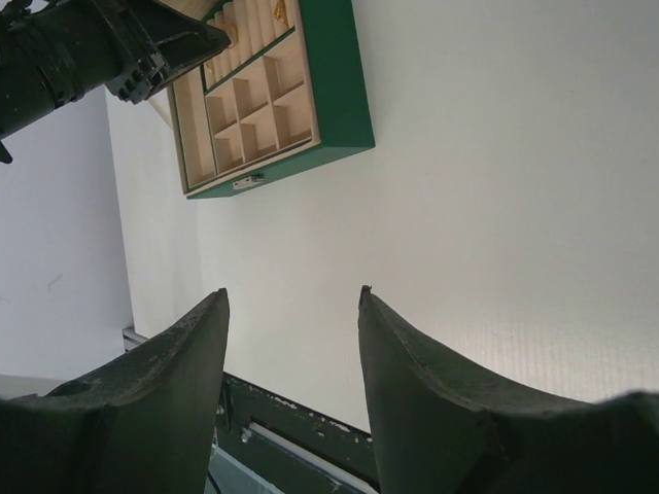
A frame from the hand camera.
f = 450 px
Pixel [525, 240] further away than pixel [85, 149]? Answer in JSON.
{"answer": false}
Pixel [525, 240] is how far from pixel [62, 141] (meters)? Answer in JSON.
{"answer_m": 0.82}
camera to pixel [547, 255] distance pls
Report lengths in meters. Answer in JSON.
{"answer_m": 0.28}
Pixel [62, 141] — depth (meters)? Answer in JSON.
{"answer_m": 0.79}
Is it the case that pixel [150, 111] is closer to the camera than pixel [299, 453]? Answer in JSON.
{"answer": false}
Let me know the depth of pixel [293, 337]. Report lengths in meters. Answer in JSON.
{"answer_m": 0.48}
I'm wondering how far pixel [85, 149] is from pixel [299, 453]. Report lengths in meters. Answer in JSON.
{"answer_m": 0.68}
